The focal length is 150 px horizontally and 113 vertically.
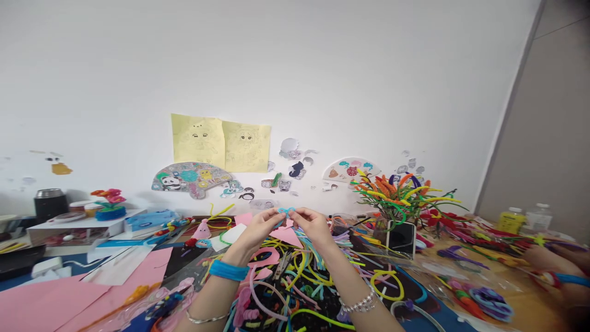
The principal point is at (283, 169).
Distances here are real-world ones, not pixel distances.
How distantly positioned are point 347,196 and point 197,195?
2.504 ft

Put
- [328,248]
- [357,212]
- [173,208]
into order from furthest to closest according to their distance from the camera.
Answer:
[357,212]
[173,208]
[328,248]

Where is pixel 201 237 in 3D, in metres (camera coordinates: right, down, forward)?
(-0.294, 0.322, 0.522)

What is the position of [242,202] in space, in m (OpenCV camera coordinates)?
(-0.208, 0.215, 0.722)

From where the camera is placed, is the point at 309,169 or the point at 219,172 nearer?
the point at 219,172

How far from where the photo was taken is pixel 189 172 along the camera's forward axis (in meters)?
0.66

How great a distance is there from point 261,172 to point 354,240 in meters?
0.52

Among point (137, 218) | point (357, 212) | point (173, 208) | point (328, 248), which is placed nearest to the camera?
point (328, 248)

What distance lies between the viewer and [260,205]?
74.2 cm

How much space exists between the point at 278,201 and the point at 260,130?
470 millimetres

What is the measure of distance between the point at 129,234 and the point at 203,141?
52.9 cm

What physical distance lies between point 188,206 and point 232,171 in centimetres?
30.9

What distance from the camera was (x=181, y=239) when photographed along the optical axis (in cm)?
54.8

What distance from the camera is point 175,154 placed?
641 mm

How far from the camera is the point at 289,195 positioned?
2.479 feet

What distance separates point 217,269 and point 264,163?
52.7 cm

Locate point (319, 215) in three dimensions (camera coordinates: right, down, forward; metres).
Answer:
(0.076, 0.130, 0.310)

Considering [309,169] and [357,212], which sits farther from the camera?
[357,212]

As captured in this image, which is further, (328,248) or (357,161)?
(357,161)

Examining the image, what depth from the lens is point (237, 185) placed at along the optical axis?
707 millimetres

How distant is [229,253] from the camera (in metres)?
0.26

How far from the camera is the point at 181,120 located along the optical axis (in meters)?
0.61

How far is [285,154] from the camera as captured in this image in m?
0.70
